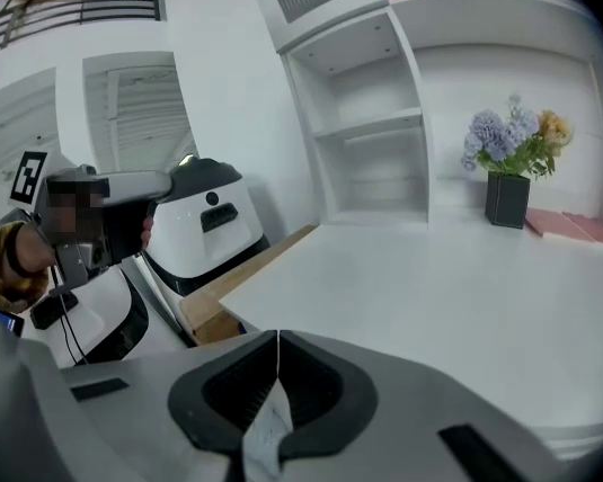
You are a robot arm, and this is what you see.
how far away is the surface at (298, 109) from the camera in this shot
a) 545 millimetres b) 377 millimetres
b) 377 millimetres
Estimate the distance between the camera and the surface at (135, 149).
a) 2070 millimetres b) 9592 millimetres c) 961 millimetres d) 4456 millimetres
a) 2070 millimetres
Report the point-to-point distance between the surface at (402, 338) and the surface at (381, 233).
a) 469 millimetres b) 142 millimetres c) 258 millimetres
c) 258 millimetres
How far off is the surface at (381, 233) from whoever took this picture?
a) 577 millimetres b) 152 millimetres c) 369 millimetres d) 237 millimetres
c) 369 millimetres
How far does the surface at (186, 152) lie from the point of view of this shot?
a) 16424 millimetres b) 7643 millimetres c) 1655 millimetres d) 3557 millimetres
d) 3557 millimetres
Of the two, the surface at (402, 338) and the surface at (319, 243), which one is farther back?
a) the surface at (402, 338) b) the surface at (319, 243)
b) the surface at (319, 243)
